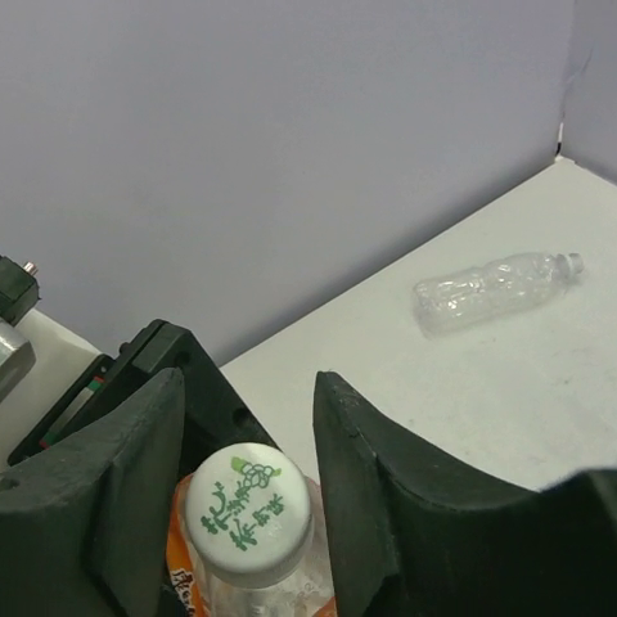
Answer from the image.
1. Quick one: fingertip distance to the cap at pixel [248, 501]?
0.035 metres
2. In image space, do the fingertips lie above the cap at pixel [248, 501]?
yes
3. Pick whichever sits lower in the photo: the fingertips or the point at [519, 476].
the point at [519, 476]
